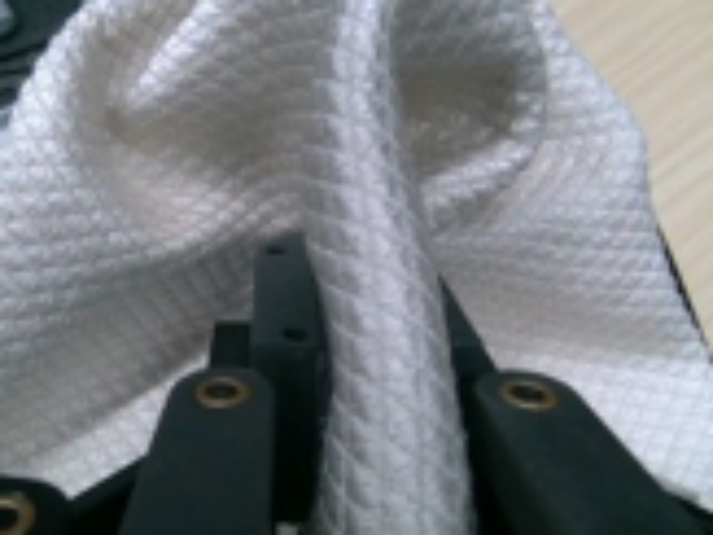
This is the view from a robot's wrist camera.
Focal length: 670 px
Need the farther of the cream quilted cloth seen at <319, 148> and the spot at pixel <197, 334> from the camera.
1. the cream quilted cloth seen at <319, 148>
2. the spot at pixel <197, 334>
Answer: 2
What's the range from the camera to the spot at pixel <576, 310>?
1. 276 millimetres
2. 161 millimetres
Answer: 2
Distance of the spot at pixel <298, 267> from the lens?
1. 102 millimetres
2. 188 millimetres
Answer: 1
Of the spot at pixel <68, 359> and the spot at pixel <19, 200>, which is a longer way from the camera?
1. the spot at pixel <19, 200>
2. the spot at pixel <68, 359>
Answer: 2
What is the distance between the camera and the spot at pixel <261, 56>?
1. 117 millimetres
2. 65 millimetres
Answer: 1
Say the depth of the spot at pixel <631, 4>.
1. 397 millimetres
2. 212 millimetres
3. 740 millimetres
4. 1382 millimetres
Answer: 1
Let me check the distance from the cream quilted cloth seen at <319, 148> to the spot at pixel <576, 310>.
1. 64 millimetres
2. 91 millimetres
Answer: 2
